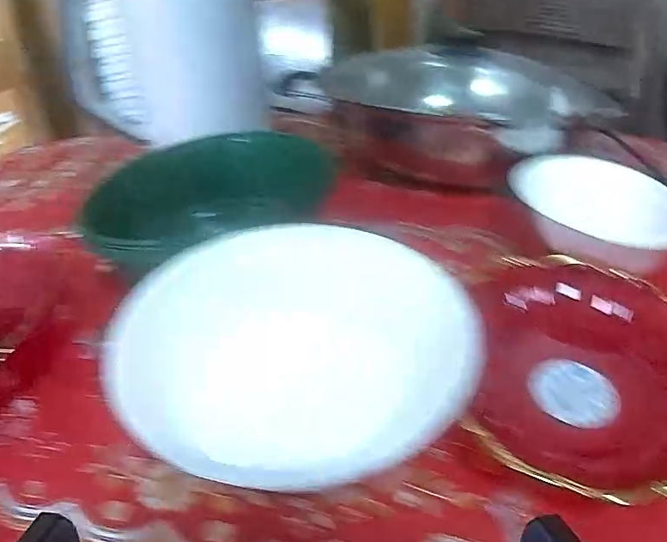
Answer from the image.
Q1. Report the depth value at the lidded steel pan seen at (461, 118).
A1. 36 centimeters

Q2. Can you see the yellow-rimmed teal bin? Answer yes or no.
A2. No

Q3. Give the depth of the green bowl seen at (203, 196) relative to the camera.
A3. 41 centimeters

Q4. Can you tell how far the sticker is from the camera?
A4. 25 centimeters

Q5. Locate the small white bowl with one point.
A5. (607, 213)

